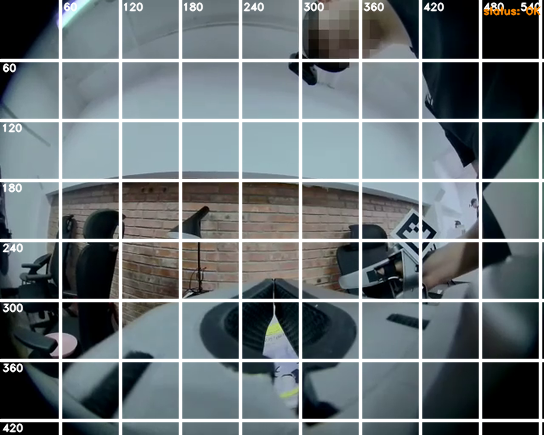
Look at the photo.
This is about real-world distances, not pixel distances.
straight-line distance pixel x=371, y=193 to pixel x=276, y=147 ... 87.8 cm
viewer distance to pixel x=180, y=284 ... 61.4 cm
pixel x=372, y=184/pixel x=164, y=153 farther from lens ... Pixel x=372, y=184
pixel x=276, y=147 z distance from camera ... 74.1 cm
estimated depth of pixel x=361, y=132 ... 98.7 cm
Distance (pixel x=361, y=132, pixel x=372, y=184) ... 59.8 cm
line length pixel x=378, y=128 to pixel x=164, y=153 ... 212.6 cm
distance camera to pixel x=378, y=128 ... 110.6 cm
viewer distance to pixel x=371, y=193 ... 93.5 cm
